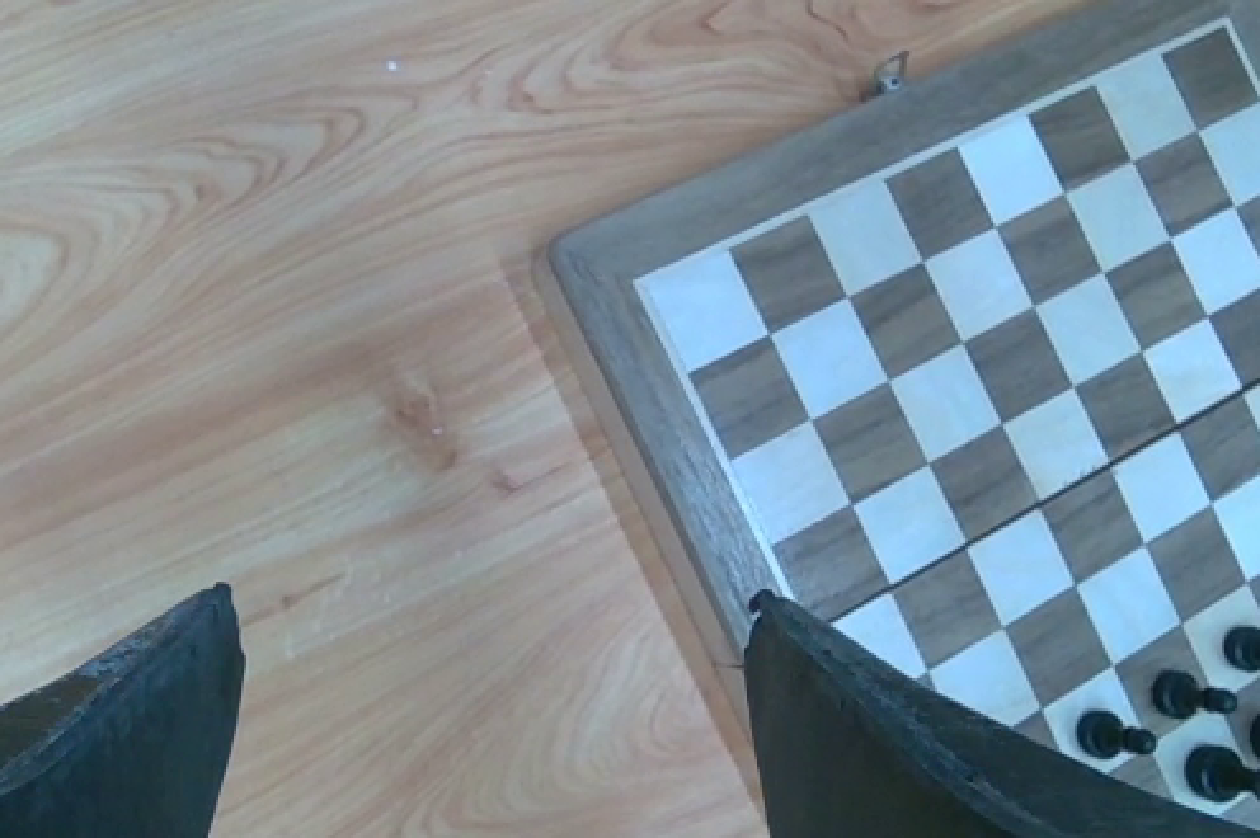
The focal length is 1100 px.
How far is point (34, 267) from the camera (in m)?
0.327
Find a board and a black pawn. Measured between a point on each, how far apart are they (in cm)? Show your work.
Board: at (1009, 364), depth ≈ 36.2 cm
Black pawn: at (1182, 694), depth ≈ 36.1 cm
Gap in the image plane ≈ 12.3 cm
Depth gap = 36.2 - 36.1 = 0.1 cm
Straight-line distance = sqrt(gap in the image plane^2 + depth gap^2) = sqrt(12.3^2 + 0.1^2) = 12.3 cm
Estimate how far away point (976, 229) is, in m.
0.364
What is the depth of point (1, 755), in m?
0.089
